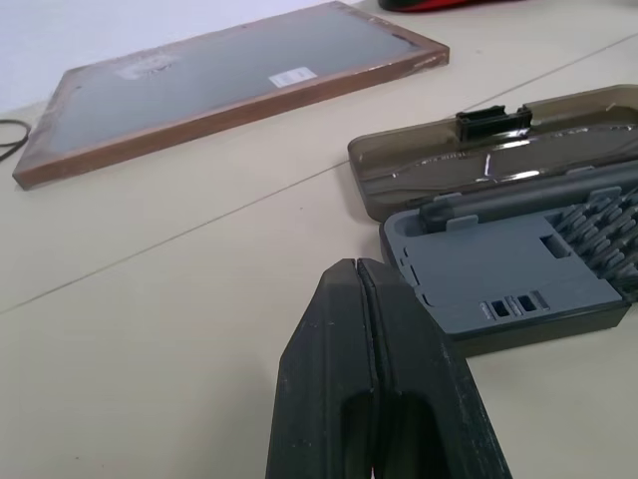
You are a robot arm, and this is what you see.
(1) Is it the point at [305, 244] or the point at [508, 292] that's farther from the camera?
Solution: the point at [305, 244]
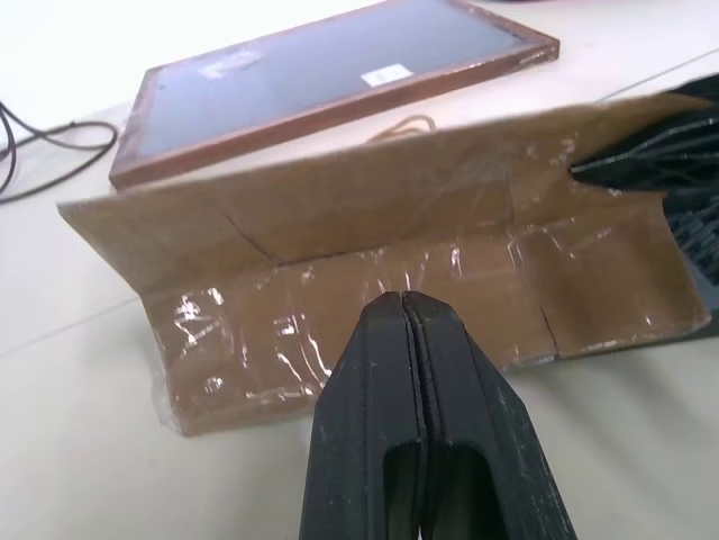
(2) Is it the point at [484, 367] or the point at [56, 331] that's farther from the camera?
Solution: the point at [56, 331]
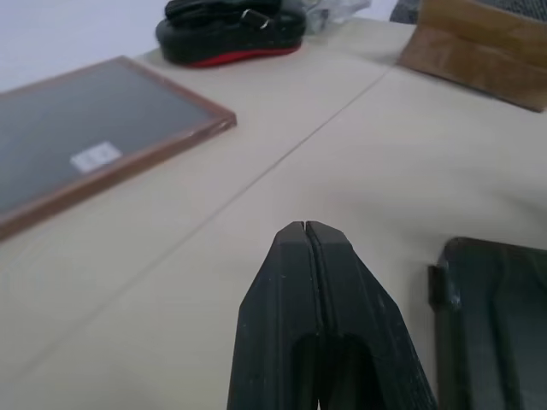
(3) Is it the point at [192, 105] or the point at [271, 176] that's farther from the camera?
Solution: the point at [192, 105]
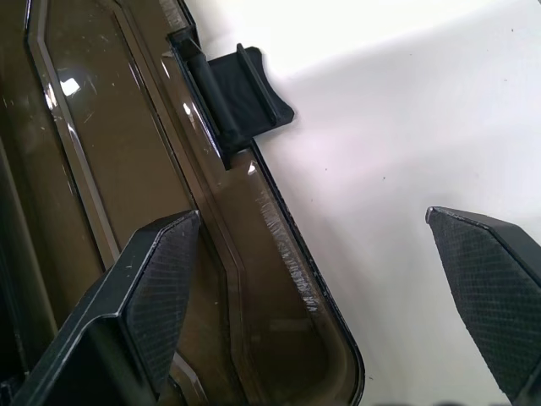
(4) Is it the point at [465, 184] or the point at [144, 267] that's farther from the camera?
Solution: the point at [465, 184]
